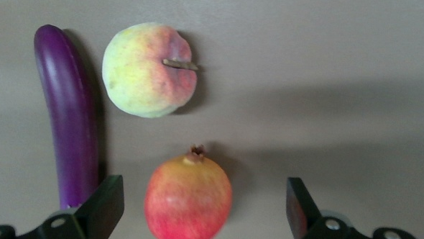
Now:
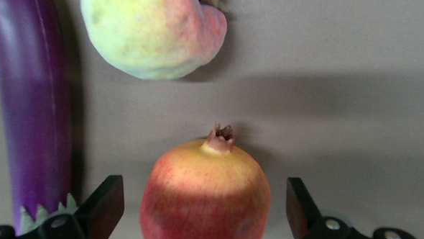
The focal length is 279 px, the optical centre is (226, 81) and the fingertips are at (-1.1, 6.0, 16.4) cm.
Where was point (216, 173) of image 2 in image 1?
[190, 177]
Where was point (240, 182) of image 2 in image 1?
[205, 182]
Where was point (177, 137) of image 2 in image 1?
[169, 153]
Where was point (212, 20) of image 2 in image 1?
[183, 79]
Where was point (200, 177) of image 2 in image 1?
[180, 180]
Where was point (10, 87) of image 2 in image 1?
[60, 125]
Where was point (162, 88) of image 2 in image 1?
[157, 120]
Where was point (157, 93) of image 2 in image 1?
[153, 124]
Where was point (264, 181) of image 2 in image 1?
[224, 180]
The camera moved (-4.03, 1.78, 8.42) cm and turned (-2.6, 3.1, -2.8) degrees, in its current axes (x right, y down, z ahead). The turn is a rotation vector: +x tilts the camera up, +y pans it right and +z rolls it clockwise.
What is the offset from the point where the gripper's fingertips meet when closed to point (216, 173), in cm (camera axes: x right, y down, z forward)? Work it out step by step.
Same point in image 1: (190, 177)
Lens distortion: small
Corrected for the turn = (190, 177) rotated by (2.6, -3.1, 2.8) degrees = (171, 162)
Parallax in x = 171 - 216 = -45 px
Pixels from centre = 171 - 226 = -55 px
Depth = (focal length · move right - pixels from centre · move ahead) / parallax = (279 · (-4.03) - (-55) · 8.42) / (-45) = (-1124.37 - (-463.1)) / (-45) = -661.27 / (-45) = 14.7 cm
Right of the camera = (x - centre x) · depth / focal length = (216 - 226) · 14.7 / 279 = -0.5 cm
Down from the camera = (y - centre y) · depth / focal length = (173 - 81) · 14.7 / 279 = 4.8 cm
Offset = (right, down, depth) - fingertips = (-0.5, 4.8, 14.7) - (-1.1, 6.0, 16.4) = (0.6, -1.2, -1.7) cm
Would closing now pinch that exact spot? maybe
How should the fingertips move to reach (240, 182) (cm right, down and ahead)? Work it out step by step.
Same point in image 1: (205, 182)
Lens distortion: small
Corrected for the turn = (205, 182) rotated by (2.6, -3.1, 2.8) degrees = (186, 167)
Parallax in x = 186 - 240 = -54 px
Pixels from centre = 186 - 226 = -40 px
Depth = (focal length · move right - pixels from centre · move ahead) / parallax = (279 · (-4.03) - (-40) · 8.42) / (-54) = (-1124.37 - (-336.8)) / (-54) = -787.57 / (-54) = 14.6 cm
Right of the camera = (x - centre x) · depth / focal length = (240 - 226) · 14.6 / 279 = 0.7 cm
Down from the camera = (y - centre y) · depth / focal length = (182 - 81) · 14.6 / 279 = 5.3 cm
Offset = (right, down, depth) - fingertips = (0.7, 5.3, 14.6) - (-1.1, 6.0, 16.4) = (1.8, -0.7, -1.8) cm
Would closing now pinch that exact spot? yes
